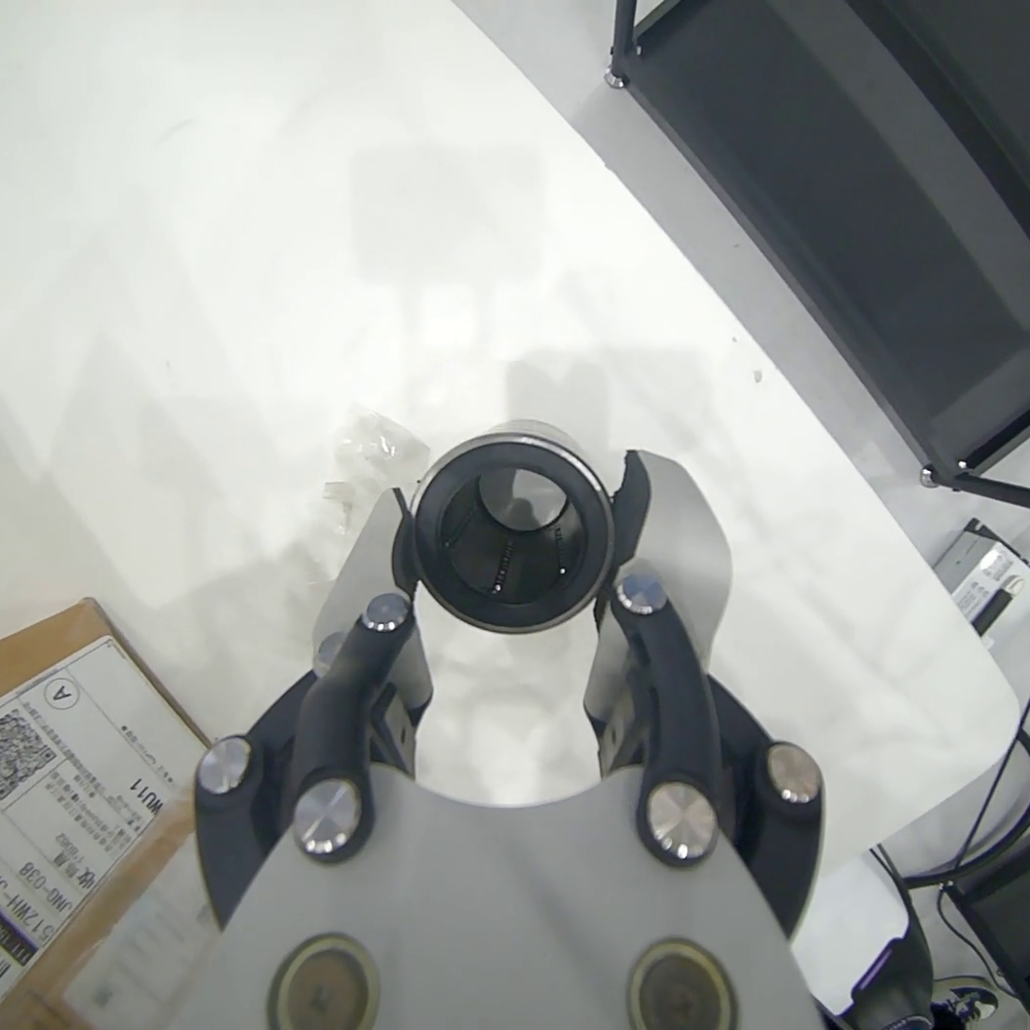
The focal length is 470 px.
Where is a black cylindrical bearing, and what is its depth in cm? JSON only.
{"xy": [514, 535], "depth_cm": 14.4}
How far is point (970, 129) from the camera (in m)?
0.280
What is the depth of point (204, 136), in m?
0.162
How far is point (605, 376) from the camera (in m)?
0.165
